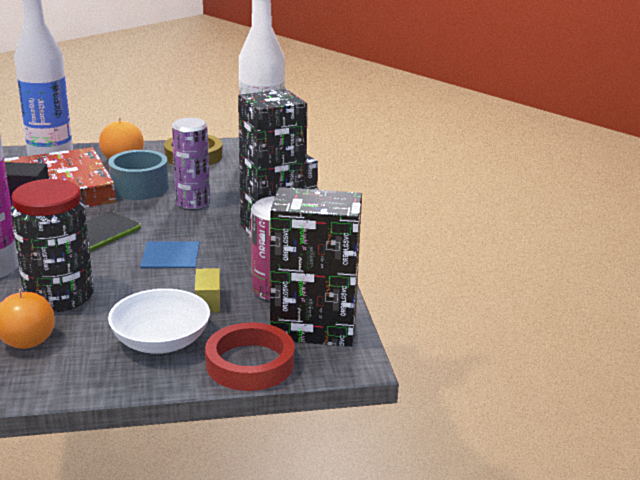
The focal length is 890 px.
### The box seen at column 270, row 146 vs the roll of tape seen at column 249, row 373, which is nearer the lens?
The roll of tape

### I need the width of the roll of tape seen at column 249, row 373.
0.10 m

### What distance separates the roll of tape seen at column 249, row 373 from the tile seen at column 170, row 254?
0.33 m

